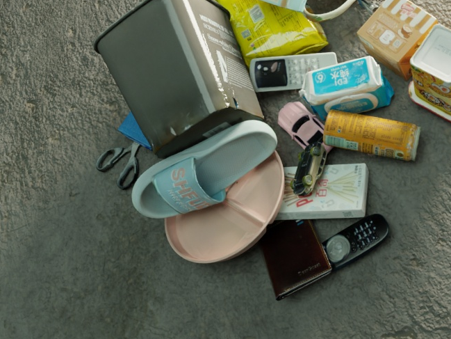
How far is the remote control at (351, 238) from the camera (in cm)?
97.3
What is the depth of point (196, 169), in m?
0.960
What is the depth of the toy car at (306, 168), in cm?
99.7
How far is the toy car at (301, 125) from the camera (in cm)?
106.4
